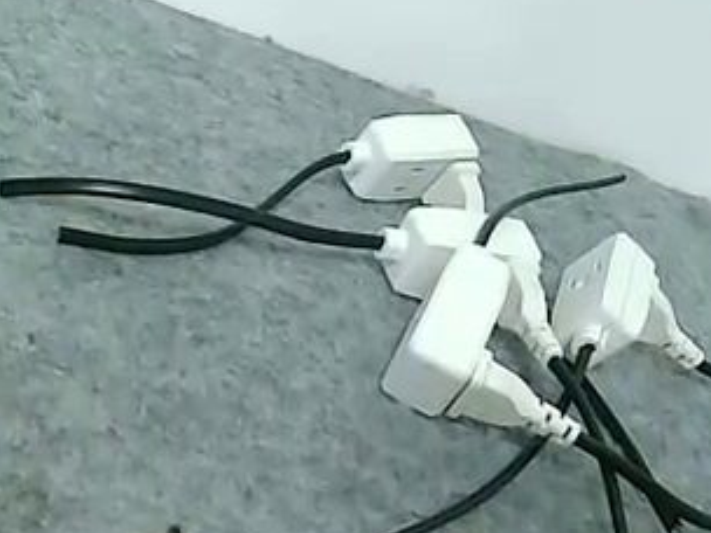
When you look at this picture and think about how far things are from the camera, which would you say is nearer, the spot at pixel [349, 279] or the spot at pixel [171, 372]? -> spot at pixel [171, 372]
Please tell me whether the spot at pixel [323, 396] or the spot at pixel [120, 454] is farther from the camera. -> spot at pixel [323, 396]
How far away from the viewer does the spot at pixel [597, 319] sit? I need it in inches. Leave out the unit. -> 14.2
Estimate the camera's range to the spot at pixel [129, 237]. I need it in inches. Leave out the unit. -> 12.6
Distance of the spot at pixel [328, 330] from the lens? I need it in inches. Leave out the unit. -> 13.1
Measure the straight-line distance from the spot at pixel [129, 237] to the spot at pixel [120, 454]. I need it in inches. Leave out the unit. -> 3.4
